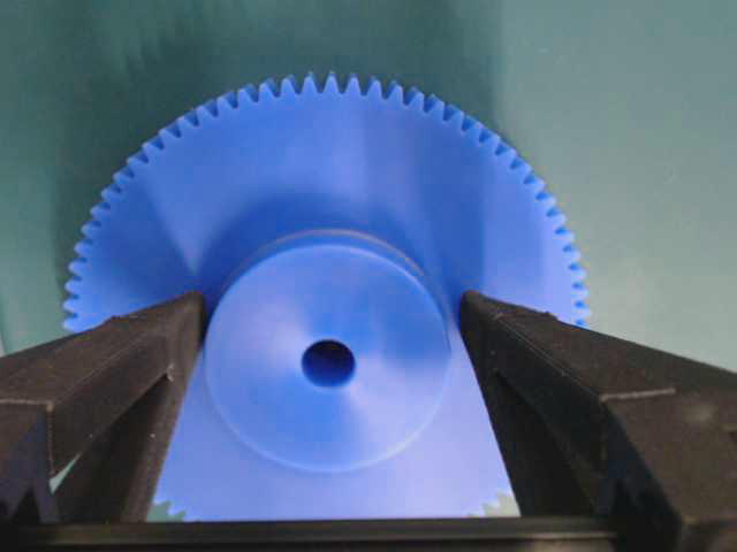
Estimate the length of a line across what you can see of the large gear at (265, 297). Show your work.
Real span ~ 12.4 cm
Edge pixels: (66, 300), (586, 294)
Apparent span = sqrt((586 - 66)**2 + (300 - 294)**2) = 520 px
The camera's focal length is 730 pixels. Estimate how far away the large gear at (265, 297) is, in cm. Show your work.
Depth = focal length * real span / apparent span = 730 * 12.4 / 520 = 17.4 cm
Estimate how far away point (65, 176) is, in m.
0.177
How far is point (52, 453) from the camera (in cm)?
9.4
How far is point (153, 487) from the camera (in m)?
0.135
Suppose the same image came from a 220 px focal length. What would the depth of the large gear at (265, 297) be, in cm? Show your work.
Depth = focal length * real span / apparent span = 220 * 12.4 / 520 = 5.2 cm
